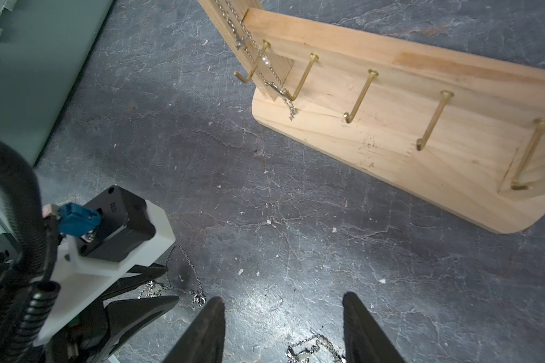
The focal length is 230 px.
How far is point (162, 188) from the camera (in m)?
0.292
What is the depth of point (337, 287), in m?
0.201
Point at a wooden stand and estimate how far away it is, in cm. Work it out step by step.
Location: (506, 170)
Opposite edges: (405, 190), (436, 47)
Span in pixels = √((436 - 405)² + (190 - 47)²) = 146 px
Actual span ≈ 10.3 cm
Depth = focal length × actual span / span in pixels = 230 × 10.3 / 146 = 16.2 cm
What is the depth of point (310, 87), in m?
0.234
